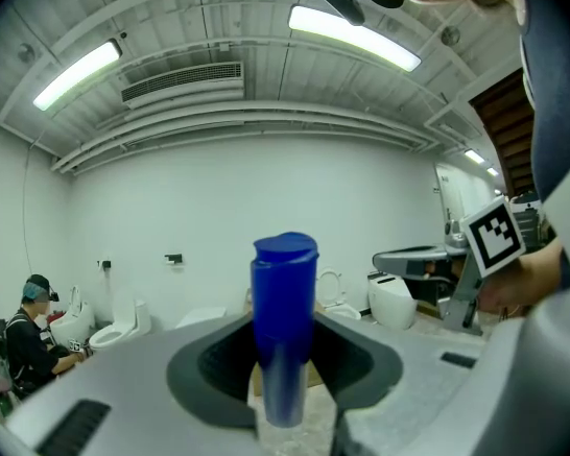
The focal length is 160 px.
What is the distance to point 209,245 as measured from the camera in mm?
1617

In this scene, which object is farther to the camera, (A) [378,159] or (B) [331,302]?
(A) [378,159]

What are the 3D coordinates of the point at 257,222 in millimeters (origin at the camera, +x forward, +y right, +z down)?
(1730, -307, -59)

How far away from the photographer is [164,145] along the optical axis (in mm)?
1553

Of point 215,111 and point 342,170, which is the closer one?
point 215,111

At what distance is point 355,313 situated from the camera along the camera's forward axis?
128.4 centimetres

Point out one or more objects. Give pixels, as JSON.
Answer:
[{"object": "blue bottle", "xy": [283, 327]}]

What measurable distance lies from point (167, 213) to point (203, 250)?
62.3 cm

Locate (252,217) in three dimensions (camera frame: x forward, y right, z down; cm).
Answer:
(172.7, -36.5, -11.8)

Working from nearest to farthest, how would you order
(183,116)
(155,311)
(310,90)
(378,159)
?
(183,116) < (155,311) < (310,90) < (378,159)

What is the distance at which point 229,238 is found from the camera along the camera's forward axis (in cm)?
166.2

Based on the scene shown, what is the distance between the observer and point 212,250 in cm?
161.6

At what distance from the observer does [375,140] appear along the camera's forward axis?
2155 millimetres

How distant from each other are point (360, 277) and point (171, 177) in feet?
8.707

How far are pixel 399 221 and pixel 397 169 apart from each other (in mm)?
871

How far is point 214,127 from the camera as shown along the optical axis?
1.723 meters

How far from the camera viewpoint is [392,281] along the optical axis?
1667 mm

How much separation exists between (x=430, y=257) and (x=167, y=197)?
214.9cm
